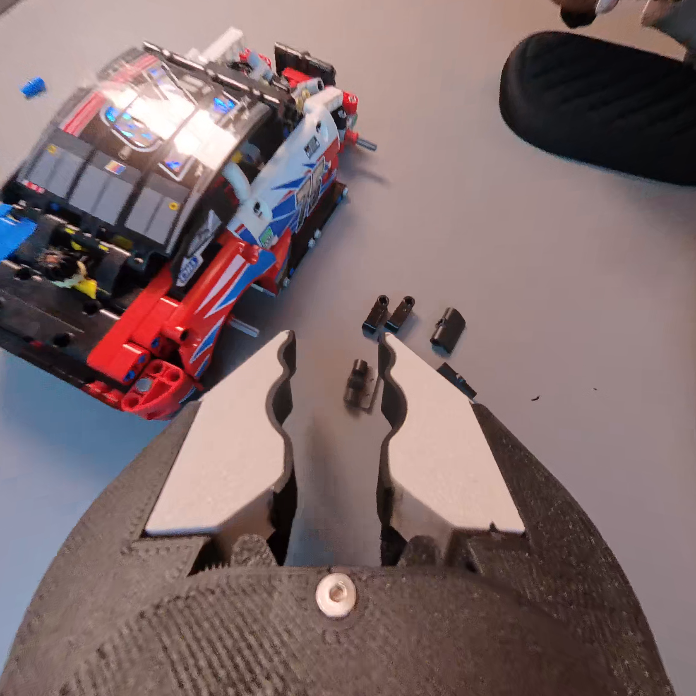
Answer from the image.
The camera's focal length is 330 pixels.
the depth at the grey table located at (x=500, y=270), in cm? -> 22.3 cm
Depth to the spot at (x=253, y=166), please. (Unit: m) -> 0.166 m
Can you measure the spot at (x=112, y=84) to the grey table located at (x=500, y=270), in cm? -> 22.3 cm
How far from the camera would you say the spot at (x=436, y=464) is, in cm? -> 7.5 cm
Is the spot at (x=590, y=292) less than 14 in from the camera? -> yes
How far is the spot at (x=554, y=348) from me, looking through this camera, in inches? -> 8.1 in
